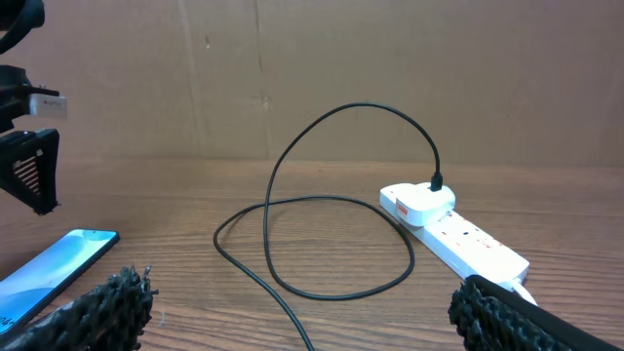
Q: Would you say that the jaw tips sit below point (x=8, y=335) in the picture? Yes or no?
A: No.
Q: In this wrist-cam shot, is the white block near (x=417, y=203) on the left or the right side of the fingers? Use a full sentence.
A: Compared with the jaws, the white block near (x=417, y=203) is off to the right.
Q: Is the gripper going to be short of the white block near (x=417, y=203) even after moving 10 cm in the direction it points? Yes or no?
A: Yes
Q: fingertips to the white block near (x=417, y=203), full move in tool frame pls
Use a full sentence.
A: In the end effector's own frame, reaching the white block near (x=417, y=203) takes a move of 12.9 cm right, 11.8 cm down and 26.0 cm forward.
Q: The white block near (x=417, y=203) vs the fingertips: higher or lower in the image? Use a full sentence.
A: In the image, the white block near (x=417, y=203) appears higher than the fingertips.
